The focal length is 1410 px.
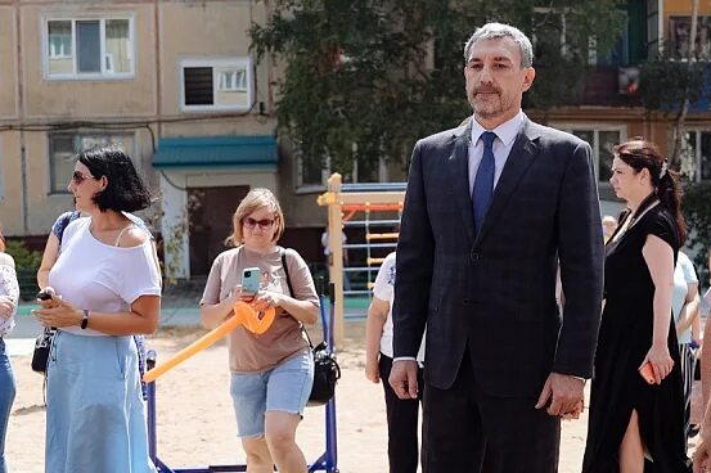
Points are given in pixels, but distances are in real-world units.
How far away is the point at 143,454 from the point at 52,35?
28388 millimetres

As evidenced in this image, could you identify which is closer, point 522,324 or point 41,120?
point 522,324

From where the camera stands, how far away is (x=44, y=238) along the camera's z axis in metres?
32.1

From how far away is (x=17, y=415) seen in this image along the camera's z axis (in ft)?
42.5

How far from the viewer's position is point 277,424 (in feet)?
22.8

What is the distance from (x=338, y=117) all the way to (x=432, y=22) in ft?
8.92

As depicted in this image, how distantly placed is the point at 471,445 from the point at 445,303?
494 mm

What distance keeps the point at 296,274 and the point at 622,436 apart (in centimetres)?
178

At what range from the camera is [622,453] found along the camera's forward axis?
6749 millimetres

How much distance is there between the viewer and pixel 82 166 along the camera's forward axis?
5.59 m

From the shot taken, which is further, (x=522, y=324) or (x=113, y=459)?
(x=113, y=459)

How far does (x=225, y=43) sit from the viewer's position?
33.2 meters

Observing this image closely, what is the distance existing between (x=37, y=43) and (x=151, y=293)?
2843 cm

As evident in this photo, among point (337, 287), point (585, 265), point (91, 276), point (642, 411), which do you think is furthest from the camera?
point (337, 287)

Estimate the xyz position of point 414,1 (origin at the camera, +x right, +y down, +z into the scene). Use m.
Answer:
(1.22, -4.83, 29.61)

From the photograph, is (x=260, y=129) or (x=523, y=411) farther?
(x=260, y=129)

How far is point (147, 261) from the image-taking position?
5.65 m

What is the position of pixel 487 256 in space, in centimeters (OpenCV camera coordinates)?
(43, 7, 457)

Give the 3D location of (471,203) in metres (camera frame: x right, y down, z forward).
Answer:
(0.38, -0.10, 4.62)

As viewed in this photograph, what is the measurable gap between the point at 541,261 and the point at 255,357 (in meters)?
2.74

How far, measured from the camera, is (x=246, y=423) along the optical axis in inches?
279

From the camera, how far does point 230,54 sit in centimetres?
3314

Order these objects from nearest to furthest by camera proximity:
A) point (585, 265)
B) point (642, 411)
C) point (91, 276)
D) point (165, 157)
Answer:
point (585, 265)
point (91, 276)
point (642, 411)
point (165, 157)
